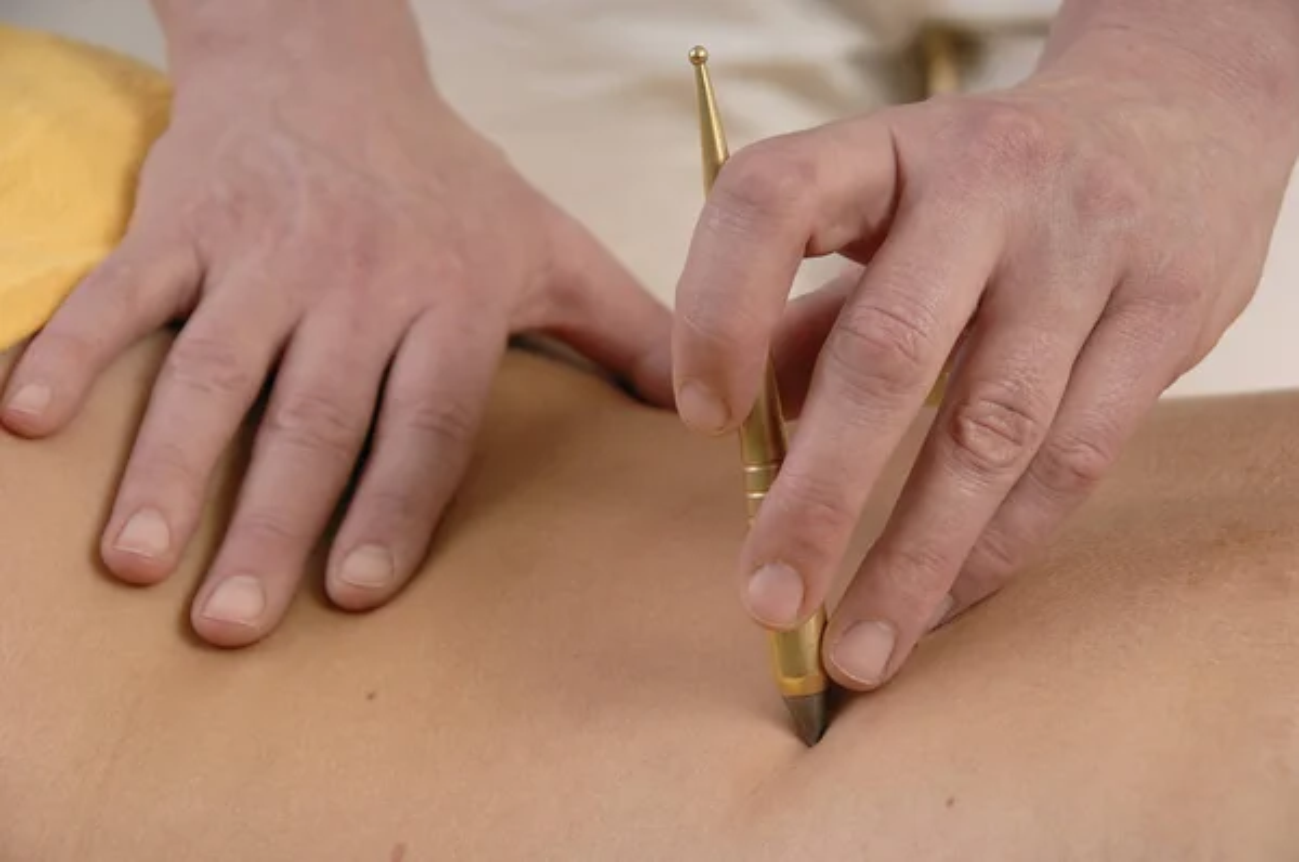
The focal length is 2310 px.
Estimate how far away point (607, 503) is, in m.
0.515
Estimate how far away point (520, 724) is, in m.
0.451
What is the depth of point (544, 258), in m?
0.597
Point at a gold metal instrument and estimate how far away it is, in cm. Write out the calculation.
Pixel: (763, 471)
Opposite edges: (698, 48), (815, 743)
Apparent size = √((815 − 698)² + (743 − 48)²) = 705 px
True size ≈ 13.5 cm
Distance from the camera = focal length × true size ÷ apparent size = 2310 × 13.5 ÷ 705 = 44.2 cm
